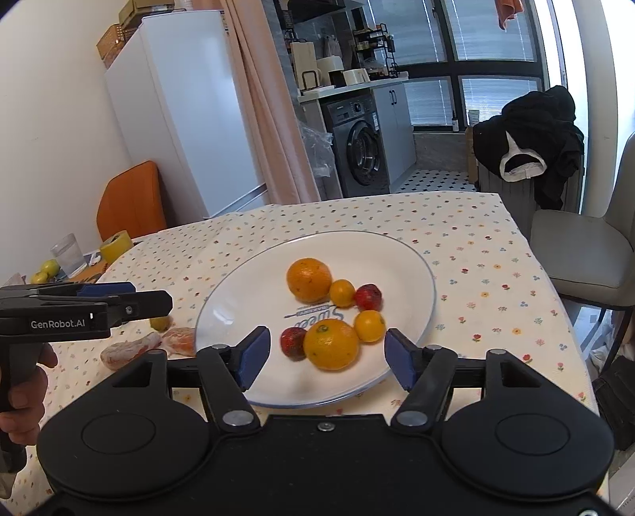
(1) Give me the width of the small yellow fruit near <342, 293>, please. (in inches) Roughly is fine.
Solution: My estimate is 1 in.
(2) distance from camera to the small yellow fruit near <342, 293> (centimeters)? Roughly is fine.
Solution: Approximately 26 cm.
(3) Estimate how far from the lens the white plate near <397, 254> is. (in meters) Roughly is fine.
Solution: About 0.27 m from the camera.
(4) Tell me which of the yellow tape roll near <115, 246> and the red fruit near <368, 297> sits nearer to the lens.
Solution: The red fruit is closer.
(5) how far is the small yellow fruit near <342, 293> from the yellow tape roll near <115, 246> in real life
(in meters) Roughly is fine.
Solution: I get 0.54 m.
